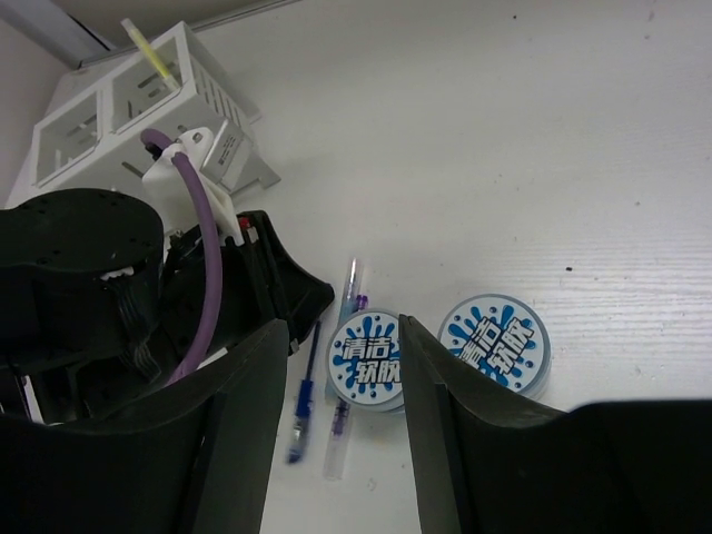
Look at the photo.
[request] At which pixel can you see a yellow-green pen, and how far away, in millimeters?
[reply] 148,50, 390 millimetres
